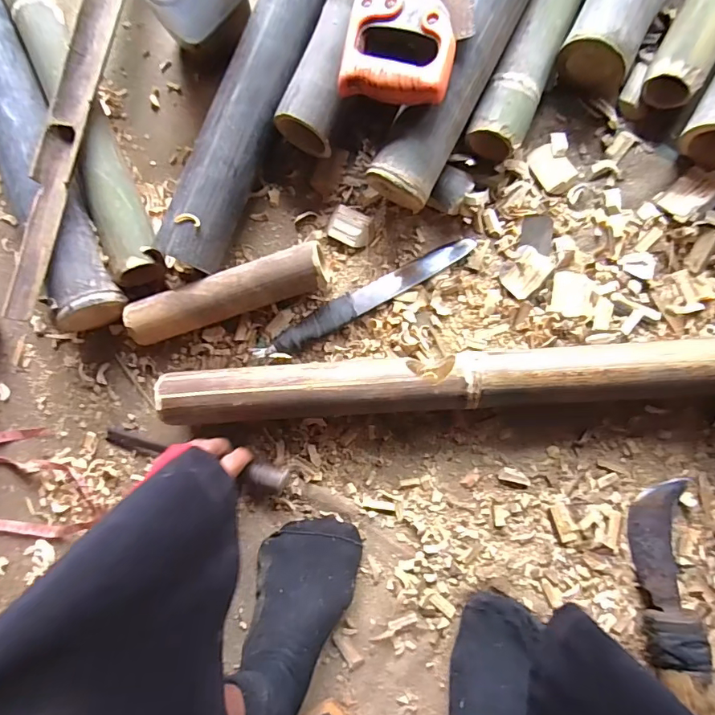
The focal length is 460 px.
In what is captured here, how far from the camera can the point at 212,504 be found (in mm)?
282

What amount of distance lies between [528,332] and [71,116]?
1.852 ft

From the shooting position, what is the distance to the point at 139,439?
22.59 inches

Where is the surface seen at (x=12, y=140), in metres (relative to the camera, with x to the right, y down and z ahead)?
(-0.387, -0.243, 0.520)

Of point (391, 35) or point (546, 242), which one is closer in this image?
point (391, 35)

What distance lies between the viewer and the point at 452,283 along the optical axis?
21.09 inches

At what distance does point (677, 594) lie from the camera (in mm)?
471

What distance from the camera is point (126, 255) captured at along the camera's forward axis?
20.54 inches

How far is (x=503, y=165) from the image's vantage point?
0.527 m

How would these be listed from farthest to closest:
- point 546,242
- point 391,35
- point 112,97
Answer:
point 112,97
point 546,242
point 391,35

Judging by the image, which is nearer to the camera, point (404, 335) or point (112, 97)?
point (404, 335)

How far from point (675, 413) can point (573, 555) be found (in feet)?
0.614

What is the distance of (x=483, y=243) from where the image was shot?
0.536 m

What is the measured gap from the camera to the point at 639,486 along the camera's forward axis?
19.72 inches

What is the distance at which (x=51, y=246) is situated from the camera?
19.81 inches

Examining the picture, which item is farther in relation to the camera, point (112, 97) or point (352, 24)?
point (112, 97)

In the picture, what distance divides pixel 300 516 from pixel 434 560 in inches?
6.29

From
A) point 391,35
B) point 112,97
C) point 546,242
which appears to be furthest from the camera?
point 112,97

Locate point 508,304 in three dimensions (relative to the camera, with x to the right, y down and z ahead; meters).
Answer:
(0.171, -0.060, 0.524)

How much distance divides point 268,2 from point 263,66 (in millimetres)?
69

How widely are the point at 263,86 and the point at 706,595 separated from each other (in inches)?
28.18

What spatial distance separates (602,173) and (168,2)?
492mm

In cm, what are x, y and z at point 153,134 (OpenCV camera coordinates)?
(-25.9, -28.3, 59.0)
